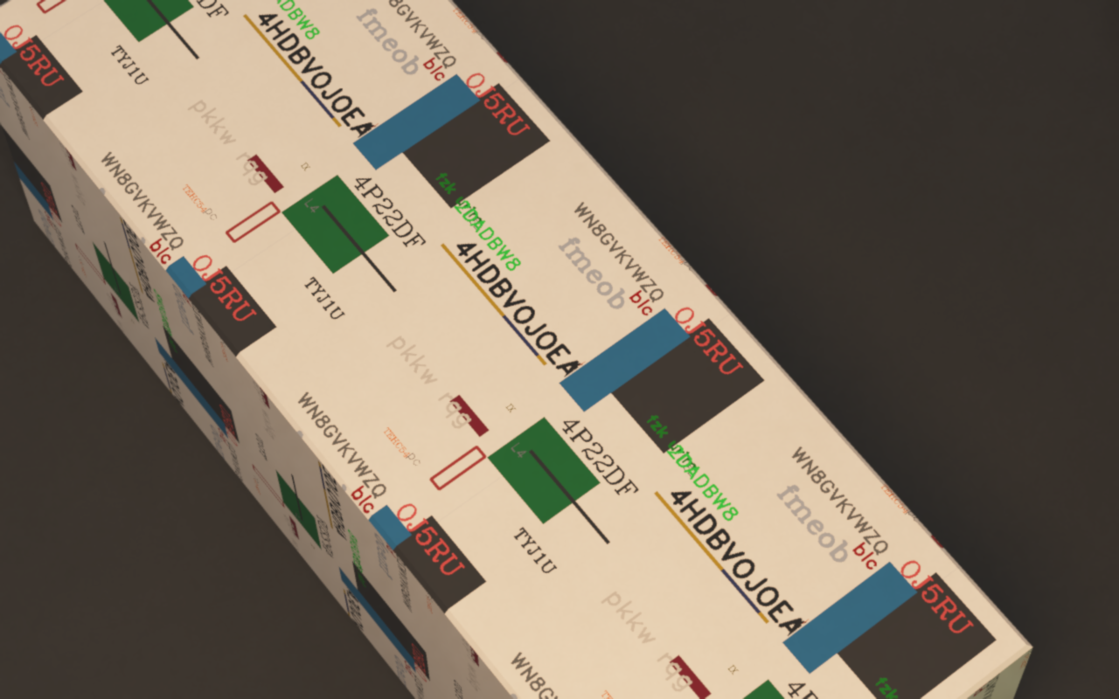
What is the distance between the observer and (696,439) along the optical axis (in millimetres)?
500

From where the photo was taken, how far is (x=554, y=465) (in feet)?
1.634

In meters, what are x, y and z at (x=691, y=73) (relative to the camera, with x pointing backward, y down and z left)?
(-0.616, -0.056, -0.027)

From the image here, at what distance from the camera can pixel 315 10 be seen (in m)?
0.536

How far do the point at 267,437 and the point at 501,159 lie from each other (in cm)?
6.3

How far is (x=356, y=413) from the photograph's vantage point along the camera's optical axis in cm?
50.2

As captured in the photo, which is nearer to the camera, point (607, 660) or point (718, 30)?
point (607, 660)

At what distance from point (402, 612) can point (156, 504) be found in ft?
0.254

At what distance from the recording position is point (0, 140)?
24.03 inches

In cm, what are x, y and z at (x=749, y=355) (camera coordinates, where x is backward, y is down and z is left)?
(-50.6, 0.1, -3.2)

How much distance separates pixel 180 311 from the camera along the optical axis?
526mm

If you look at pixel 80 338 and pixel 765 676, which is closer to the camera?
pixel 765 676

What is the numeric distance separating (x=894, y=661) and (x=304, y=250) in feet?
0.397

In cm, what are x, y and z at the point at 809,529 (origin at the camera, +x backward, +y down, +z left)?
(-49.3, 2.9, -4.0)

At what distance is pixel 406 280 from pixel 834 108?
0.133 m

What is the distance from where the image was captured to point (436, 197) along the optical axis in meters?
0.520

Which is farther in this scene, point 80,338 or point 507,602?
point 80,338

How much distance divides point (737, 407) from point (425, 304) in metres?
0.055

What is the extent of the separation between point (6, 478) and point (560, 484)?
0.133 meters

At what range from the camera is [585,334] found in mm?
508

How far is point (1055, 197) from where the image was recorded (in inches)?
23.73
